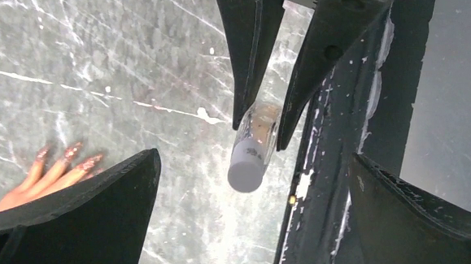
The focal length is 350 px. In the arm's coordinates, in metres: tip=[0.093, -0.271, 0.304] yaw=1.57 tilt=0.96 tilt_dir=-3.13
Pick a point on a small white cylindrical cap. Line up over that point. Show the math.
Small white cylindrical cap: pixel (246, 169)
Where the gripper would land: (256, 157)
Offset right in the image: about -0.005 m
Offset up in the image: about -0.005 m
Image right, in the arm's axes = (cos(yaw), sin(yaw)) = (cos(1.57), sin(1.57)) = (0.001, 1.000)
Image up, in the arm's axes = (-sin(yaw), cos(yaw)) = (-1.000, 0.001)
Move = offset right * image right + offset up * image up = -0.005 * (0.001, 1.000) + (-0.005) * (-1.000, 0.001) = (0.005, -0.005) m
New position = tip + move = (0.093, -0.271) + (0.005, -0.005) = (0.098, -0.276) m
Length of the move = sqrt(0.005^2 + (-0.005)^2) = 0.007 m
Already lined up (within 0.02 m)? 0.007 < 0.02, so yes
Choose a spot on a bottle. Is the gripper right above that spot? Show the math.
Bottle: pixel (255, 136)
Where the gripper would land: (256, 157)
Offset right in the image: about -0.001 m
Offset up in the image: about 0.010 m
Image right, in the arm's axes = (cos(yaw), sin(yaw)) = (cos(1.57), sin(1.57)) = (0.001, 1.000)
Image up, in the arm's axes = (-sin(yaw), cos(yaw)) = (-1.000, 0.001)
Move = offset right * image right + offset up * image up = -0.001 * (0.001, 1.000) + 0.010 * (-1.000, 0.001) = (-0.010, -0.001) m
New position = tip + move = (0.093, -0.271) + (-0.010, -0.001) = (0.083, -0.272) m
Length of the move = sqrt((-0.010)^2 + (-0.001)^2) = 0.010 m
Lined up (within 0.02 m)? 0.010 < 0.02, so yes
